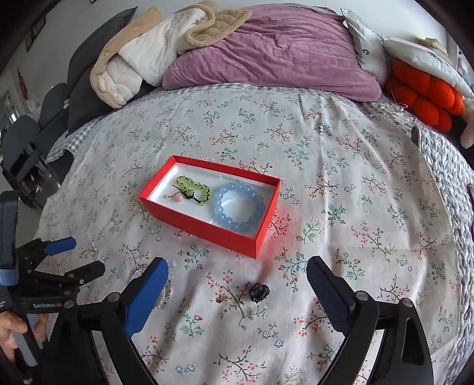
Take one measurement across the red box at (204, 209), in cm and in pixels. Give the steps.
Physical span ≈ 10.5 cm
Edges: (195, 235), (221, 164)
Apparent span = √((221 - 195)² + (235 - 164)²) = 76 px
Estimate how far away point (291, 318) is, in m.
0.177
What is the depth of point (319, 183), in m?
0.277
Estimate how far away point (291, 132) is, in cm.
34.5
